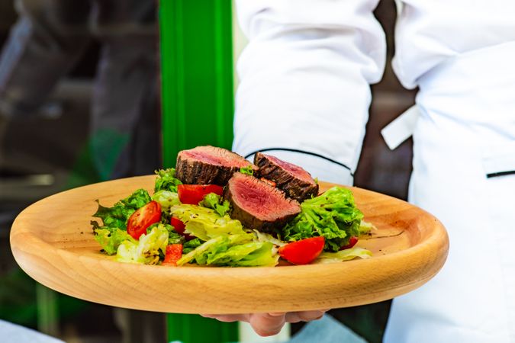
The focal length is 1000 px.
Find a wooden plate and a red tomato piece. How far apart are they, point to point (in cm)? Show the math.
Wooden plate: pixel (224, 288), depth ≈ 60.2 cm
Red tomato piece: pixel (197, 192), depth ≈ 77.0 cm
Gap in the image plane ≈ 6.0 cm
Depth gap = 77.0 − 60.2 = 16.8 cm
Total distance = √(gap in the image plane² + depth gap²) = √(6.0² + 16.8²) = 17.8 cm
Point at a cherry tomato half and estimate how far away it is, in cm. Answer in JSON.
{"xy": [302, 250], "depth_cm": 69.1}
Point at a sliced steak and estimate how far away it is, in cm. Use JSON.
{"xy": [208, 165], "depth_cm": 79.2}
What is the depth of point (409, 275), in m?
0.646
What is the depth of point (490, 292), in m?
0.832
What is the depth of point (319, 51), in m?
0.901
